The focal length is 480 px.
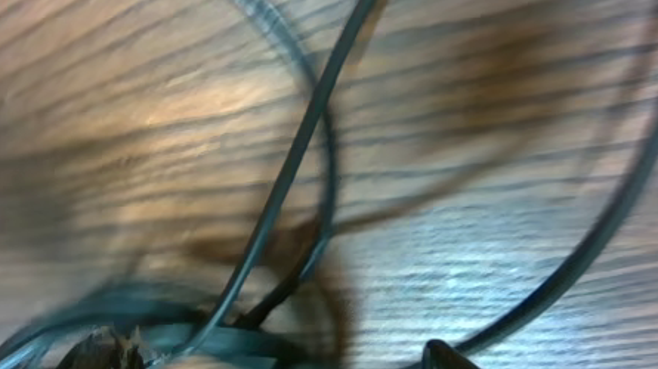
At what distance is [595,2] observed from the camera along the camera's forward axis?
10.8 centimetres

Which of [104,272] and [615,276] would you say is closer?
[615,276]

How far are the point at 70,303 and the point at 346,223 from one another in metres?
0.123

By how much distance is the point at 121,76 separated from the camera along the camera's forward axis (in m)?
0.140

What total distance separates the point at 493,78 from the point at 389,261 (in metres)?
0.059

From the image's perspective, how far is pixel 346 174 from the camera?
0.447 ft

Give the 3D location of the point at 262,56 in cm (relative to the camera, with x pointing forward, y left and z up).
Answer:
(12.8, 1.8, 3.4)

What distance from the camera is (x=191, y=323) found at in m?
0.169

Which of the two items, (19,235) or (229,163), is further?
(19,235)

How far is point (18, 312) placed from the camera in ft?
0.639

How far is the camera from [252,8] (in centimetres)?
12.4

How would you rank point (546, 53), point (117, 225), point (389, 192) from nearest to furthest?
point (546, 53) → point (389, 192) → point (117, 225)

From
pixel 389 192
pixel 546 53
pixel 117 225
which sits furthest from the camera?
pixel 117 225

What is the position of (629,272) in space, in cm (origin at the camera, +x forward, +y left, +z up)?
(13.0, -7.7, -2.3)

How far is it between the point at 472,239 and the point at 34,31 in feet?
0.475

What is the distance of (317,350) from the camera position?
164mm

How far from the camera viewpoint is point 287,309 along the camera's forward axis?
16.0cm

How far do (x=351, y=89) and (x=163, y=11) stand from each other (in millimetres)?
57

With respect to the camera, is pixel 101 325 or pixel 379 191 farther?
pixel 101 325

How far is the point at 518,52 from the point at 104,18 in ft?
0.367

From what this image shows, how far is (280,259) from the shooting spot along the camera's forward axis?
153 mm

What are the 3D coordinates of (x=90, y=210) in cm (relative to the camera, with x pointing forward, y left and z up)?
(16.3, 8.4, -0.9)

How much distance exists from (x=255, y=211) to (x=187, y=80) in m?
0.044
